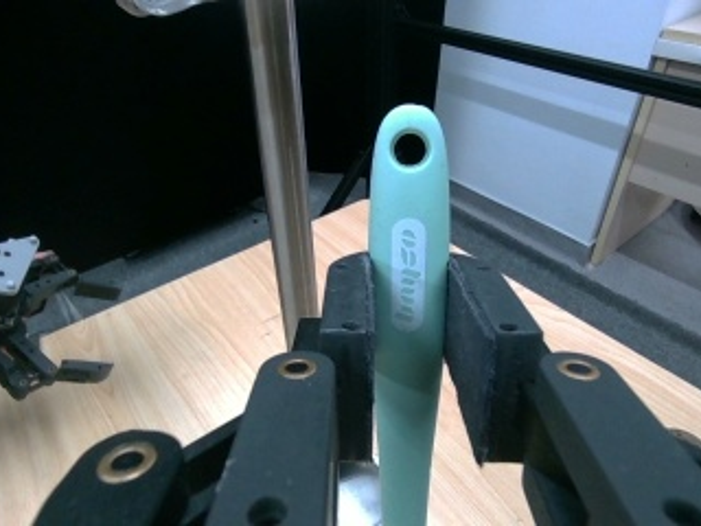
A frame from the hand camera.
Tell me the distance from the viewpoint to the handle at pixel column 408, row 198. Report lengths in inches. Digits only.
3.7
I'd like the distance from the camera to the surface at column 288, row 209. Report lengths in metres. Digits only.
0.199
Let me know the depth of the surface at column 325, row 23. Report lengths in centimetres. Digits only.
168.1
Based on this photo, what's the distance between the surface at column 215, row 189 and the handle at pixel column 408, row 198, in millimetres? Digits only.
1769
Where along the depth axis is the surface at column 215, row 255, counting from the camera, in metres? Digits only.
1.707
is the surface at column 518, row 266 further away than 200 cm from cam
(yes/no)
No
